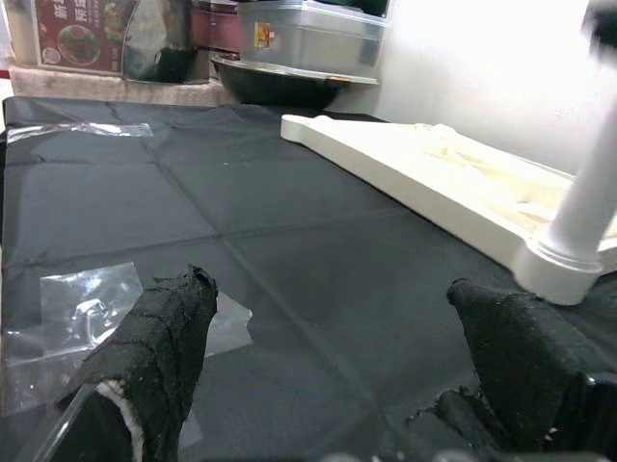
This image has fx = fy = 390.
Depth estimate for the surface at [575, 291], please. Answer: 32.0 centimeters
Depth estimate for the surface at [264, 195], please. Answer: 44.6 centimeters
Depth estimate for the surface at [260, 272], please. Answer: 30.4 centimeters
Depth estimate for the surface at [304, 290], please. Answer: 29.3 centimeters
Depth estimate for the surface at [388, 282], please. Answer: 32.2 centimeters
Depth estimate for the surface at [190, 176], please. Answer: 45.9 centimeters
